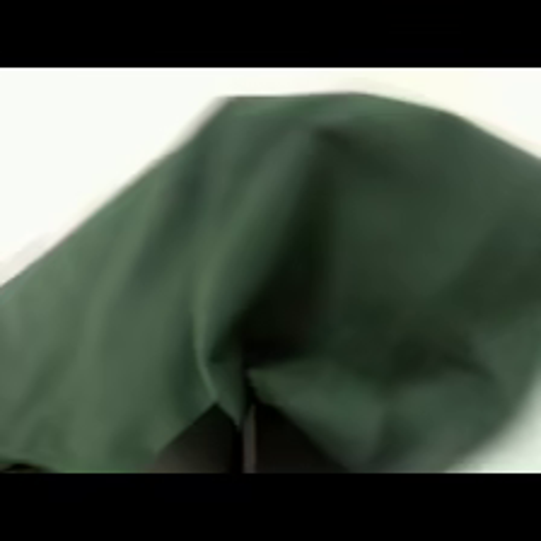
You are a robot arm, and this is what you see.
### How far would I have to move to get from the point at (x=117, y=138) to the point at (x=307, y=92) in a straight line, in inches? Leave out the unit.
4.2

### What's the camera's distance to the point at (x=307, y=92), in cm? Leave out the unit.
18.6

